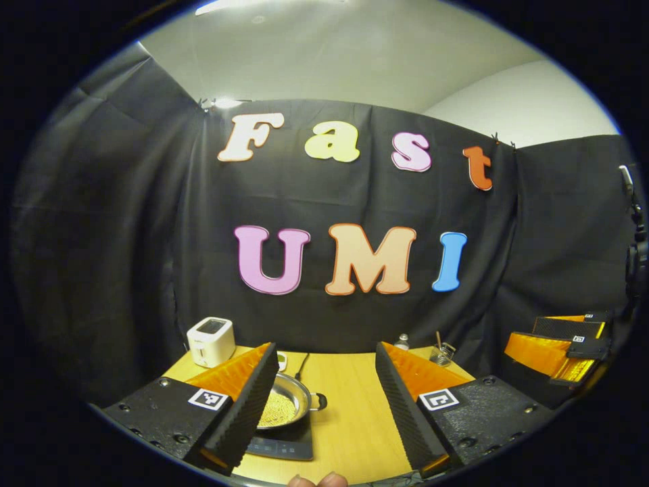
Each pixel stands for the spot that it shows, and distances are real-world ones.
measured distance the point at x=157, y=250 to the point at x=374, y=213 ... 91.2 cm.
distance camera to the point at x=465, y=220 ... 84.2 cm.
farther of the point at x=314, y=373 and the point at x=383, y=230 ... The point at x=383, y=230.
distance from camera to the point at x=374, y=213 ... 81.9 cm.
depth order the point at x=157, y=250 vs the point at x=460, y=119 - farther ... The point at x=460, y=119.
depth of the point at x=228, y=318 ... 80.1 cm.
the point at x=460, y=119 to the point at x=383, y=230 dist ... 100.1 cm.
